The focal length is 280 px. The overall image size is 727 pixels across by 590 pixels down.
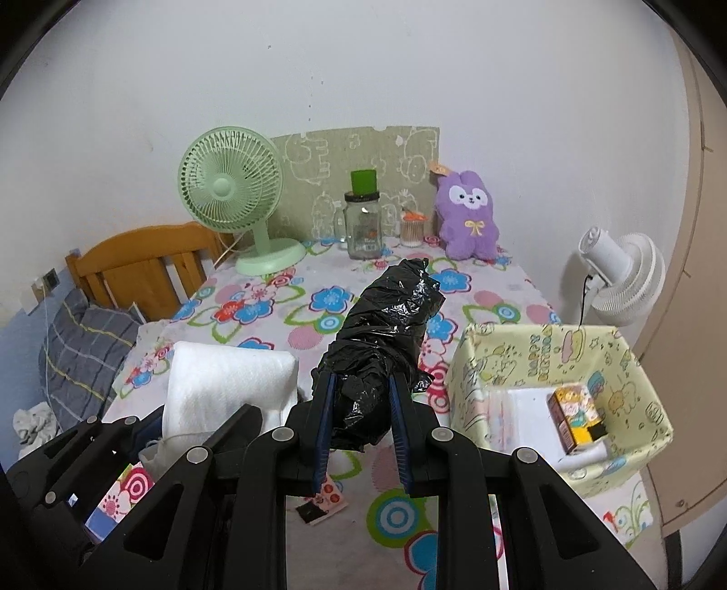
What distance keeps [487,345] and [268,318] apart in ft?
1.116

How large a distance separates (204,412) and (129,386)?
0.379 m

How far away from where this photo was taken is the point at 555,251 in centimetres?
69.1

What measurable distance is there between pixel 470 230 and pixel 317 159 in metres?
0.395

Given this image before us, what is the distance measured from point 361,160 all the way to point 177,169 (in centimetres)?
52.8

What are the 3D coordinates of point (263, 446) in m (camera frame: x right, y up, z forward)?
(-0.029, -0.040, 0.072)

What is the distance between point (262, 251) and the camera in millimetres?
614

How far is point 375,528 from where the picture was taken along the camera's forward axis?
187 mm

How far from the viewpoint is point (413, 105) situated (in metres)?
0.514

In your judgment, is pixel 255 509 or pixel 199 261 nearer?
pixel 255 509

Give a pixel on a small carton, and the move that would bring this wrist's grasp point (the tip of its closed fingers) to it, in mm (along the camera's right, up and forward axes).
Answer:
(575, 415), offset (219, -71, 81)

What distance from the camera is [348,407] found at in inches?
4.41

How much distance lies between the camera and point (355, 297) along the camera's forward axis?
1.572 feet

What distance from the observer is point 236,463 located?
0.069m

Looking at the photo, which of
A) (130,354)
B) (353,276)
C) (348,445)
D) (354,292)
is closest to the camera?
(348,445)

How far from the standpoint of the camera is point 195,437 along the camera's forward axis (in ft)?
0.322

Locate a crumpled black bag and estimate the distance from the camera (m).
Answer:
(386, 331), 0.135 m

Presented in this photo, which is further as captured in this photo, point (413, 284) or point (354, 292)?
point (354, 292)

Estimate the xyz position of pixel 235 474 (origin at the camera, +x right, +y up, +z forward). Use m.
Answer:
(-0.036, -0.047, 0.065)
